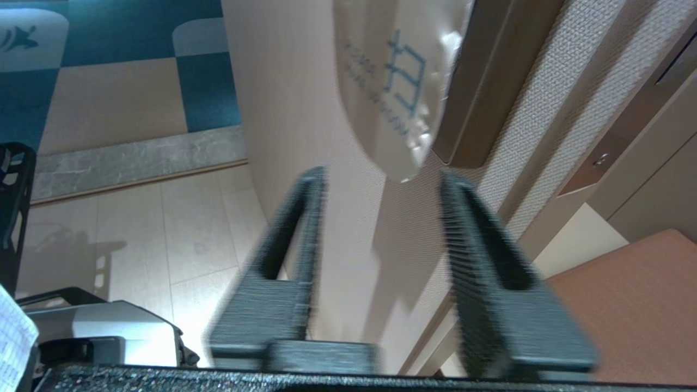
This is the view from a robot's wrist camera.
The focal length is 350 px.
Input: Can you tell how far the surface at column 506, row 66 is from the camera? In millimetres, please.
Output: about 135 millimetres
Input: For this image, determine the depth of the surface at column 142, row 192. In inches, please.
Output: about 49.1 inches
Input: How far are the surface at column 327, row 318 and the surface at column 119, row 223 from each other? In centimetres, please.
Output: about 88.9 centimetres
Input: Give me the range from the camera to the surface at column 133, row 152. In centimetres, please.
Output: about 136.3 centimetres
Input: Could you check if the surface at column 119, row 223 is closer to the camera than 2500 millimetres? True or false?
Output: true
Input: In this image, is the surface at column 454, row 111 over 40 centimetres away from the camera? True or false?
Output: false
